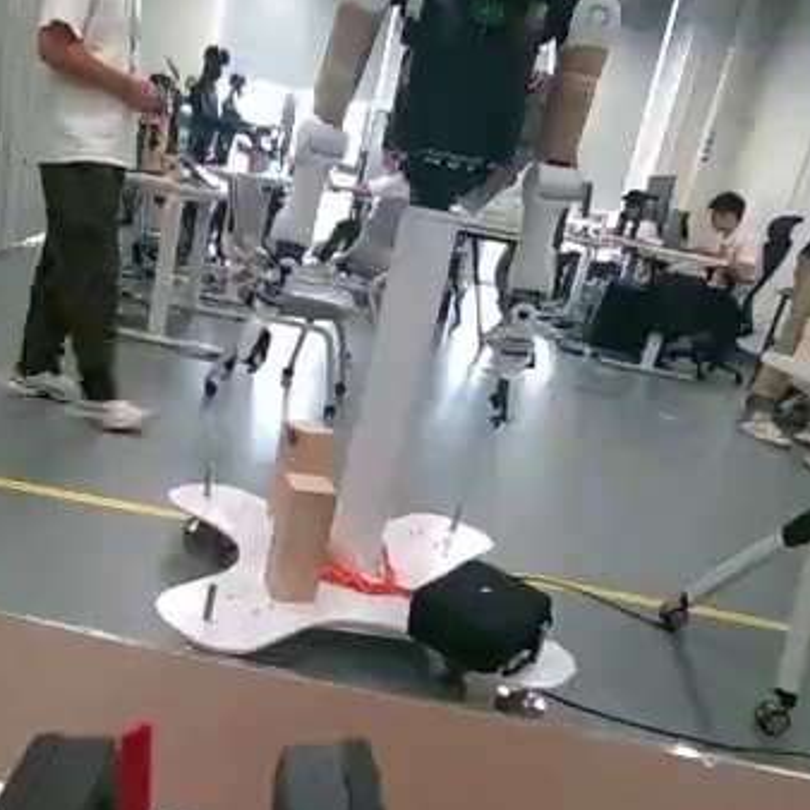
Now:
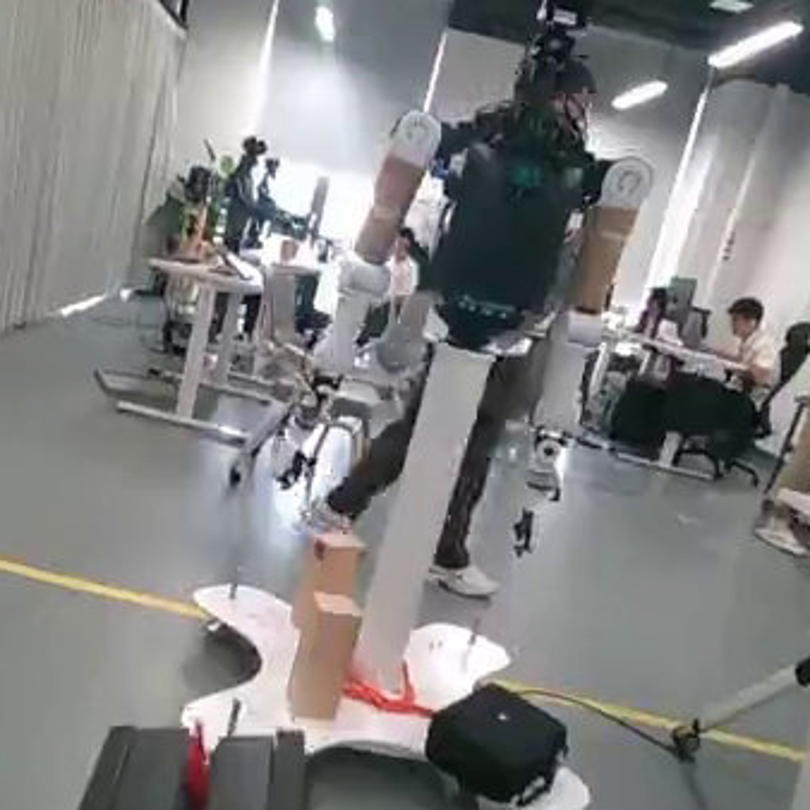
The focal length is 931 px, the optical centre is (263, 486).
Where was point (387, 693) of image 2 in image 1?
[367, 577]
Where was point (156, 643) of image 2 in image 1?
[135, 544]
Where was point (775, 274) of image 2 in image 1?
[755, 170]
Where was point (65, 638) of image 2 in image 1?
[38, 542]
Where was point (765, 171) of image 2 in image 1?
[743, 63]
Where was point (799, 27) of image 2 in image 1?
out of view
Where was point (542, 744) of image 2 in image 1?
[527, 614]
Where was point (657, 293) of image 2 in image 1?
[636, 195]
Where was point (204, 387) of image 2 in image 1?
[177, 307]
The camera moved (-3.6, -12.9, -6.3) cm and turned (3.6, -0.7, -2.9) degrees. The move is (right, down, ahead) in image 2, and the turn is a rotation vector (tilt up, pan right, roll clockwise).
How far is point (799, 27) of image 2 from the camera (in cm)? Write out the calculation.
Match in image 1: out of view, so can't triangulate
Depth ≈ 590.5 cm
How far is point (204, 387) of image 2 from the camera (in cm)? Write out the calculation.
Match in image 1: (177, 307)
Lens distortion: small
With the camera's turn undone = (177, 307) rotated by (-3.6, 0.7, 2.9) degrees = (197, 363)
Disparity in y = 363 - 387 = -24 px
Pixels from centre = 363 - 486 = -123 px
Depth = (focal length * move down - pixels from centre * move ahead) / disparity = (931 * (-12.9) - (-123) * (-6.3)) / (-24) = (-12009.9 - 774.9) / (-24) = -12784.8 / (-24) = 532.7 cm
